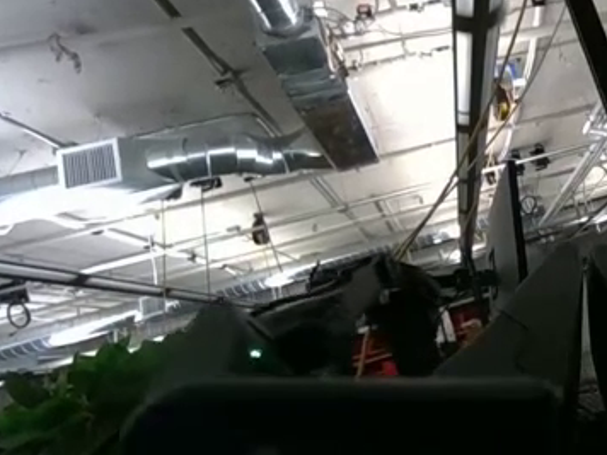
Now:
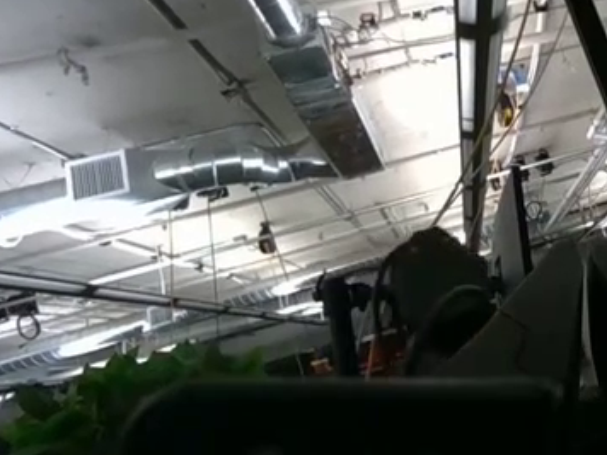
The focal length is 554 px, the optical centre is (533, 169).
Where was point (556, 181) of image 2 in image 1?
[551, 176]
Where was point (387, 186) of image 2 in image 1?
[382, 179]
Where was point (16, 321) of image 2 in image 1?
[6, 309]
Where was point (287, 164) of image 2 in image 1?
[281, 155]
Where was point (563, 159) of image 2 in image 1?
[559, 154]
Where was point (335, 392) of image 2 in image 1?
on the gripper
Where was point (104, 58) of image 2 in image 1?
[97, 46]
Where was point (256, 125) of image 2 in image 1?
[251, 115]
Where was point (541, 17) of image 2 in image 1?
[538, 11]
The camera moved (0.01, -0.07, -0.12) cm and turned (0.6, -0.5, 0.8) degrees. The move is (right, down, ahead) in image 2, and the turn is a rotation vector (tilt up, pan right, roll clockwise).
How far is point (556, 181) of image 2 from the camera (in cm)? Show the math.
Same point in image 1: (551, 176)
Lens distortion: small
Without the rotation = (551, 176) rotated by (-0.6, 0.5, -0.8) degrees = (556, 182)
Parallax in y = 182 - 181 = 1 px, too small to triangulate
Estimated depth ~ 489.3 cm
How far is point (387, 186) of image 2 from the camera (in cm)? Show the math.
Same point in image 1: (382, 179)
Lens distortion: small
Without the rotation = (382, 179) rotated by (-0.6, 0.5, -0.8) degrees = (387, 187)
Parallax in y = 187 - 186 = 1 px, too small to triangulate
Estimated depth ~ 426.5 cm
